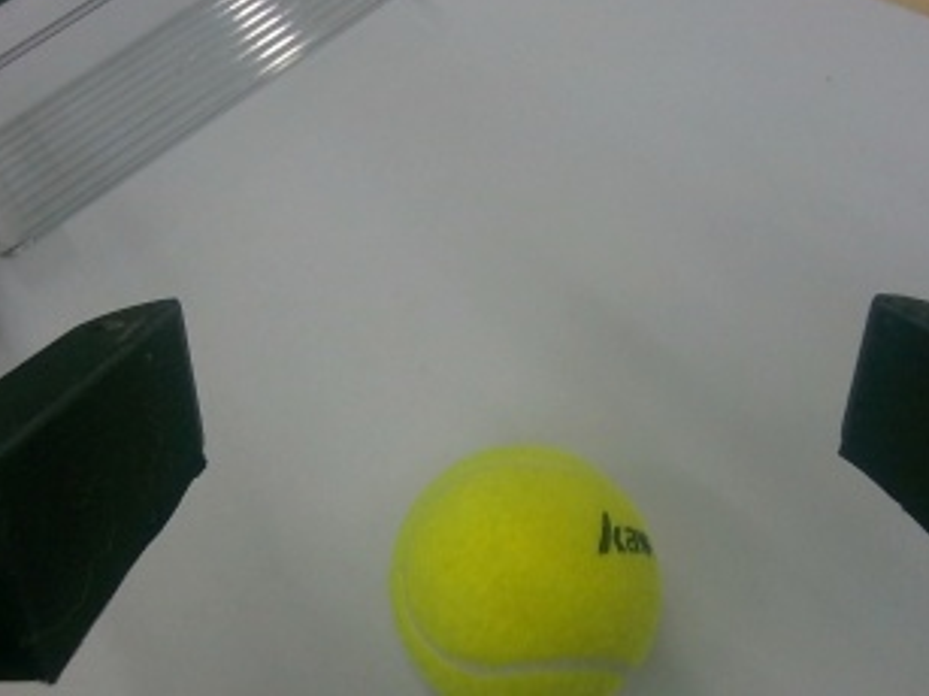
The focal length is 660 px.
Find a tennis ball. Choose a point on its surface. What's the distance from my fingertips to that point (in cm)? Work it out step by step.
Where the fingertips would meet: pixel (526, 370), depth ≈ 11.2 cm
Tennis ball: pixel (525, 585), depth ≈ 13.5 cm
Ahead = object depth - fingertip depth = 13.5 - 11.2 = 2.3 cm
Right of the fingertips ≈ 0.2 cm
Down from the fingertips ≈ 4.6 cm
Distance = √(ahead² + right² + down²) = √(2.3² + 0.2² + 4.6²) = 5.1 cm
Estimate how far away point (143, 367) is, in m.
0.074
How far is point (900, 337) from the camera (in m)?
0.077
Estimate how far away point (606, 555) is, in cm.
14.2
